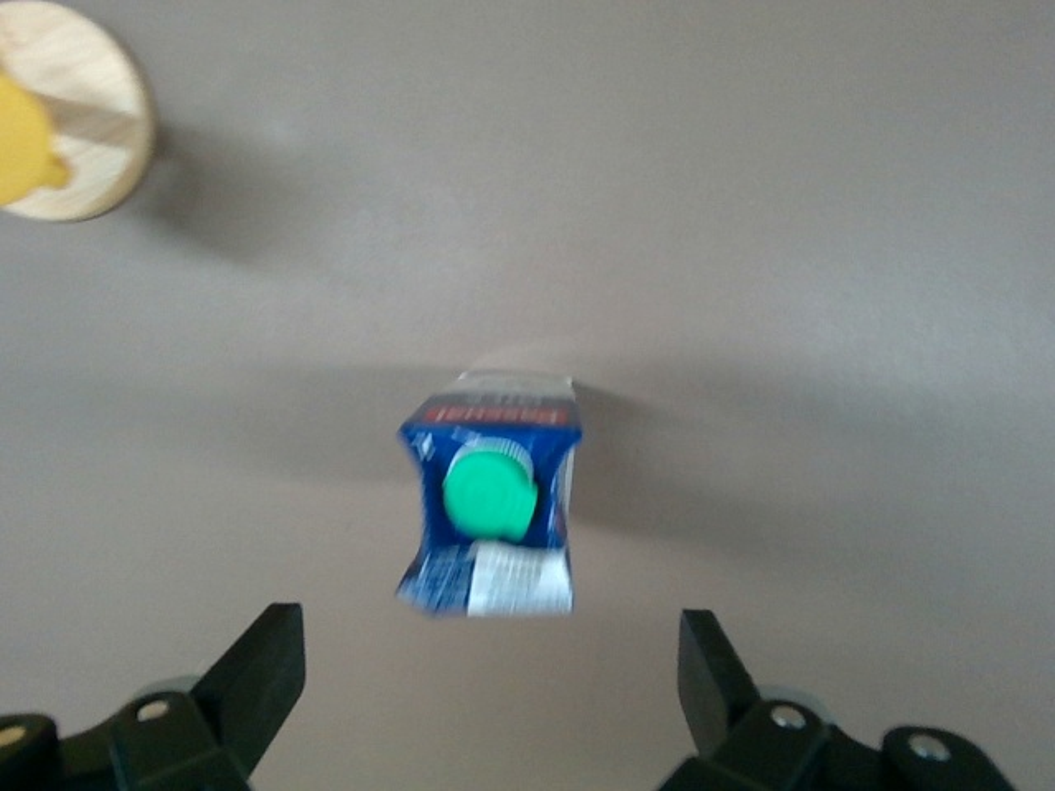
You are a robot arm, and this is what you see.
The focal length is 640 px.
The green round cap measures 1.3 inches across.
The green round cap has a depth from the camera of 9.2 inches.
